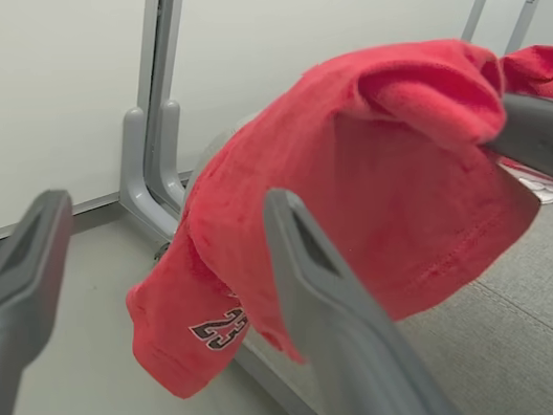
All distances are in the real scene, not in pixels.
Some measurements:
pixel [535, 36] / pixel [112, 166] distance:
117.7 centimeters
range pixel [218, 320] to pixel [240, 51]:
80.7 centimeters
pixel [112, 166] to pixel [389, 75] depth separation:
74.1 centimeters
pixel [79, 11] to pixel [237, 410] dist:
59.2 centimeters
